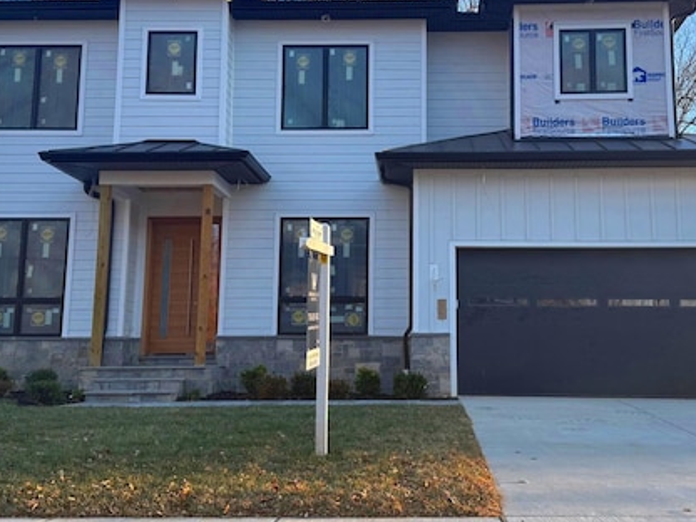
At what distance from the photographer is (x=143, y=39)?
13681 mm

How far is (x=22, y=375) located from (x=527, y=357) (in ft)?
27.0

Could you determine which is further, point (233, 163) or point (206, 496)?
point (233, 163)

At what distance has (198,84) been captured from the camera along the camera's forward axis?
13589mm

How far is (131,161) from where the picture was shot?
12183 millimetres

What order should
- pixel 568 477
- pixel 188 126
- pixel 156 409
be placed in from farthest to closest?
pixel 188 126
pixel 156 409
pixel 568 477

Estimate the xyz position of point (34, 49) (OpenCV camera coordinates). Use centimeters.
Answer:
(-563, -380, 1428)

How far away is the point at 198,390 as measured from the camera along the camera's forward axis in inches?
482

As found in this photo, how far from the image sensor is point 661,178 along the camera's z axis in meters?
12.1

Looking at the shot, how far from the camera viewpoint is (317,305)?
23.7 ft

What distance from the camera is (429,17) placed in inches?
548

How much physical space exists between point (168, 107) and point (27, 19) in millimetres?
3232

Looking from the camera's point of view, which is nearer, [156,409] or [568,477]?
[568,477]

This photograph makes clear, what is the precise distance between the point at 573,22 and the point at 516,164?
323cm

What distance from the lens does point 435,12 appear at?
13.8 m

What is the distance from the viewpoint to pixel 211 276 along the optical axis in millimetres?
13875

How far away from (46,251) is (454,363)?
722cm

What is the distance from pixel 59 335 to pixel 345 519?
31.8 ft

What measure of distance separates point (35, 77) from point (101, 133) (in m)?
1.63

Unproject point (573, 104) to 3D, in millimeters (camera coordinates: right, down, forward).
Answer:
(3803, -2643, 13312)

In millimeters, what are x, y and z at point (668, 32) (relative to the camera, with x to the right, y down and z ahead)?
(5443, -3875, 13259)

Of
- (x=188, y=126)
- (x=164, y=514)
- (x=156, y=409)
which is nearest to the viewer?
(x=164, y=514)

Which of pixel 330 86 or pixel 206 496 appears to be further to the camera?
pixel 330 86
